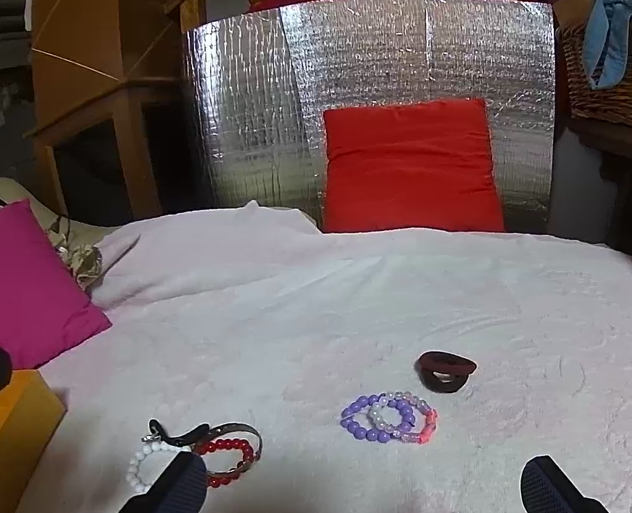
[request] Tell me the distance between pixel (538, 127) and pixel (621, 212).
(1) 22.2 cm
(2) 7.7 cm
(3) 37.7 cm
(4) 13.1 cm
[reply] 3
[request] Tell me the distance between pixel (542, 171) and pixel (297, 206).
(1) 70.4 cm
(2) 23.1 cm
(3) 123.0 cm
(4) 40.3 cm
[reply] 1
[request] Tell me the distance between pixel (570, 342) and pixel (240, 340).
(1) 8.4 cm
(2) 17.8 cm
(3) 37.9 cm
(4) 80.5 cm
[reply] 3
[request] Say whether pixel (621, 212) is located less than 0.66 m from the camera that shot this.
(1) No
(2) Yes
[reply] 1
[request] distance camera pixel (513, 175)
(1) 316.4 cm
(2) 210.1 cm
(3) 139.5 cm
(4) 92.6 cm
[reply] 4
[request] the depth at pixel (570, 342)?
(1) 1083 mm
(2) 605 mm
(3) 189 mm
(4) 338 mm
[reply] 4
